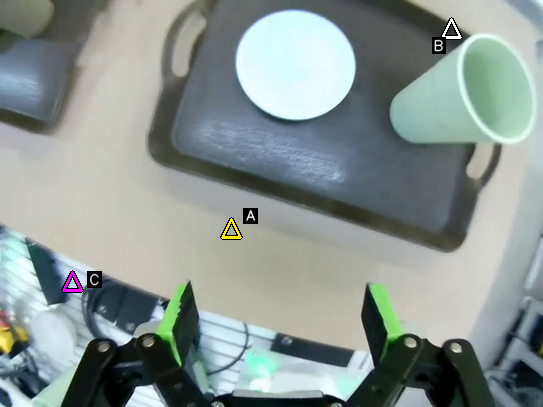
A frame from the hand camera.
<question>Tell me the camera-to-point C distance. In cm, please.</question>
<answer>50.5 centimetres</answer>
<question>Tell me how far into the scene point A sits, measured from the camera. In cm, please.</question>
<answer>34.8 centimetres</answer>
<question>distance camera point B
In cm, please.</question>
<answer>29.5 centimetres</answer>
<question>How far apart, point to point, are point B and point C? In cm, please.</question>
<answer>75.6 centimetres</answer>
